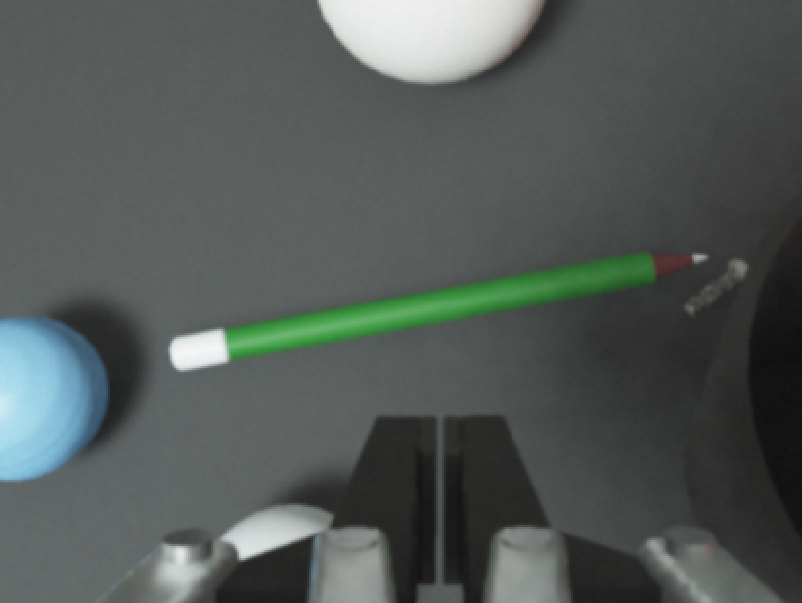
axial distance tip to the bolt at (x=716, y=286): 11 cm
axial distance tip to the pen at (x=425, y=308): 11 cm
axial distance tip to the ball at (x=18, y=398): 7 cm
